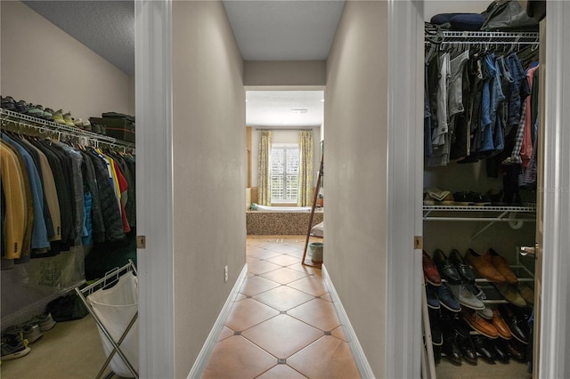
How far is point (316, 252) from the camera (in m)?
3.924
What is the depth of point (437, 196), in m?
1.838
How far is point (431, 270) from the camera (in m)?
1.732
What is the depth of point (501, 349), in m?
1.856
